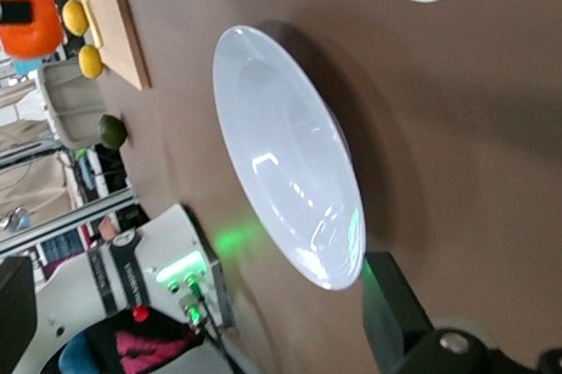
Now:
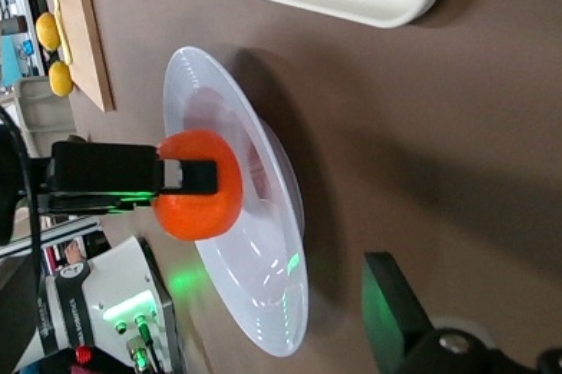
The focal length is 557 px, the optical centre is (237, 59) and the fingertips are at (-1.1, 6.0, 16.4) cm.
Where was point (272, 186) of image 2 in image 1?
[325, 142]
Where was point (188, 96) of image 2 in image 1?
[239, 70]
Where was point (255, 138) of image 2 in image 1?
[309, 102]
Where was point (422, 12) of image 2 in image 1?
out of view
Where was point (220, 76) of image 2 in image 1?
[272, 50]
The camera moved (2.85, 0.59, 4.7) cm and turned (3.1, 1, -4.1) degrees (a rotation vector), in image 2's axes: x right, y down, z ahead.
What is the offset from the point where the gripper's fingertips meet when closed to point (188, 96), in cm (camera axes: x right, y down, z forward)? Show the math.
Same point in image 1: (239, 70)
Lens distortion: small
With the camera's turn undone = (239, 70) rotated by (-3.1, -1, 4.1) degrees = (227, 100)
Disparity in x = 227 - 188 = 39 px
Pixels from centre = 227 - 237 = -10 px
Depth = (focal length * move right - pixels from centre * move ahead) / disparity = (557 * 2.85 - (-10) * 4.7) / 39 = (1587.45 - (-47)) / 39 = 1634.45 / 39 = 41.9 cm
Right of the camera = (x - centre x) * depth / focal length = (188 - 237) * 41.9 / 557 = -3.7 cm
Down from the camera = (y - centre y) * depth / focal length = (96 - 59) * 41.9 / 557 = 2.8 cm
Offset = (right, down, depth) - fingertips = (-3.7, 2.8, 41.9) - (-1.1, 6.0, 16.4) = (-2.6, -3.2, 25.5) cm
Is that point where the fingertips would close? no
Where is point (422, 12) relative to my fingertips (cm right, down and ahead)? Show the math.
Same point in image 1: out of view, so can't triangulate
Depth: about 21.0 cm
Right of the camera = (x - centre x) * depth / focal length = (422 - 237) * 21.0 / 557 = 7.0 cm
Down from the camera = (y - centre y) * depth / focal length = (12 - 59) * 21.0 / 557 = -1.8 cm
Offset = (right, down, depth) - fingertips = (7.0, -1.8, 21.0) - (-1.1, 6.0, 16.4) = (8.1, -7.8, 4.6) cm
Is that point where the fingertips would close? no
